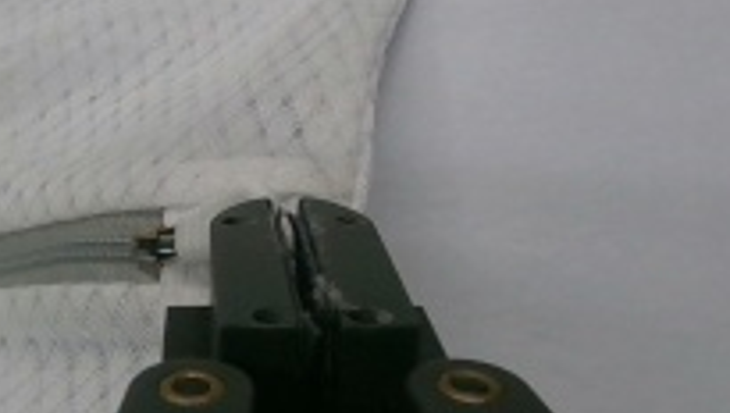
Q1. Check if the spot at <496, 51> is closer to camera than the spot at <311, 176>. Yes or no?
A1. no

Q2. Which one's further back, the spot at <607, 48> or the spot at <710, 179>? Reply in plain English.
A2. Of the spot at <607, 48> and the spot at <710, 179>, the one farther from the camera is the spot at <607, 48>.

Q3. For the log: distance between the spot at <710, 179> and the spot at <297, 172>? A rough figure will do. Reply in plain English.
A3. Measured point to point, the spot at <710, 179> and the spot at <297, 172> are 3 inches apart.

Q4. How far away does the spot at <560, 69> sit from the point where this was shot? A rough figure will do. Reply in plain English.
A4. From the viewpoint of this photo, the spot at <560, 69> is 7 inches away.

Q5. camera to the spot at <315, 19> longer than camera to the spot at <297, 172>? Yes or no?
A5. yes

